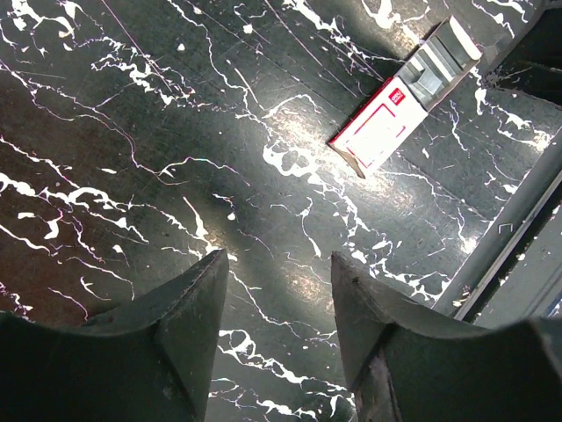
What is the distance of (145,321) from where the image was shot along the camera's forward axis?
73 millimetres

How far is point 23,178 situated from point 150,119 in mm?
101

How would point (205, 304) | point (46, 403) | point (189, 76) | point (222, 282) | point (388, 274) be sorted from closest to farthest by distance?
point (46, 403) < point (205, 304) < point (222, 282) < point (189, 76) < point (388, 274)

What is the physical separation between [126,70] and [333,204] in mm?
181

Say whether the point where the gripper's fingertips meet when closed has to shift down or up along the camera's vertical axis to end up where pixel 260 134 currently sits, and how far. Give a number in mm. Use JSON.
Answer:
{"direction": "up", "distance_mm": 79}

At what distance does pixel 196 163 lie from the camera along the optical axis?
0.256 meters

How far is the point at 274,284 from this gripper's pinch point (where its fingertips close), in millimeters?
140

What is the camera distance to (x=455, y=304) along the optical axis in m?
0.326

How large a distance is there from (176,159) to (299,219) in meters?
0.105

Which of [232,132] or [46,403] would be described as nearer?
[46,403]

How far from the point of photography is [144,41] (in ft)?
0.772

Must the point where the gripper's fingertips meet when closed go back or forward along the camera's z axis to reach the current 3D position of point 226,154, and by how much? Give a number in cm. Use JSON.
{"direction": "forward", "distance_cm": 10.8}

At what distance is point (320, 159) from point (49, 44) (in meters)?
0.204

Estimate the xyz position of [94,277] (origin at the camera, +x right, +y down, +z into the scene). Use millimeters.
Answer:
(-146, 49, 265)

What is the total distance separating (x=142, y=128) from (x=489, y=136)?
0.901ft

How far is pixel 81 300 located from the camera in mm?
267

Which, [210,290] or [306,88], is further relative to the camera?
[306,88]

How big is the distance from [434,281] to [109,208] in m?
0.276

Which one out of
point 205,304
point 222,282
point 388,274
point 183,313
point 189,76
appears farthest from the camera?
point 388,274

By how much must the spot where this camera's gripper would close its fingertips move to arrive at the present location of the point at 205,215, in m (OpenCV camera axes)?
(-0.057, -0.018, 0.116)

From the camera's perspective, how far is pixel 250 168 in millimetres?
262

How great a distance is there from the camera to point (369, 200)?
279 millimetres

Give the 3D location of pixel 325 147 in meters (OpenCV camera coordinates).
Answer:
(0.033, -0.052, 0.266)

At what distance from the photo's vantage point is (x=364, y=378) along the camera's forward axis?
9.0 centimetres

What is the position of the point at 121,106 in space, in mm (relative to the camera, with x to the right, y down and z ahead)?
(-114, -76, 242)

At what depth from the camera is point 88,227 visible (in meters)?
0.256
